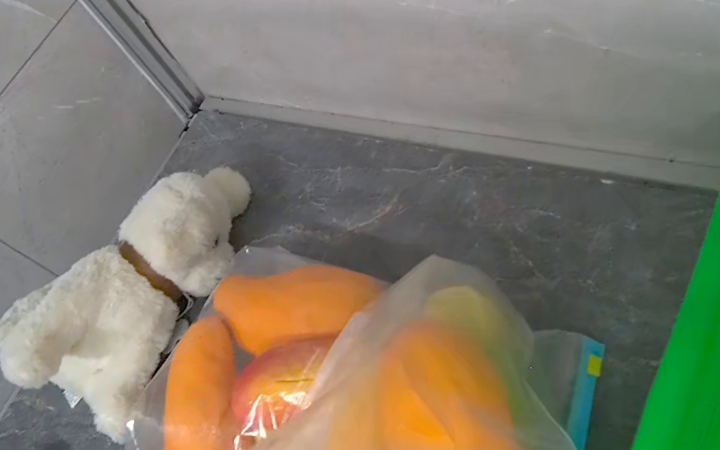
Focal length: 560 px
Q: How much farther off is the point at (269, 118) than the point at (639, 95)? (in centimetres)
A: The point at (269, 118) is 25.4 centimeters farther back.
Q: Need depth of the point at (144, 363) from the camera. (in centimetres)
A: Close to 49.9 centimeters.
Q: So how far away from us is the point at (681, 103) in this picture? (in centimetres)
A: 40.7 centimeters or so.
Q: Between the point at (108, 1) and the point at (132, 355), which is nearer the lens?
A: the point at (132, 355)
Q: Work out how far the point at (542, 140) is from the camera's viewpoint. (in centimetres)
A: Depth: 51.0 centimeters.
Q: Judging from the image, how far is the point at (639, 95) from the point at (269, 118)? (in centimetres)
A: The distance is about 40.9 centimeters.
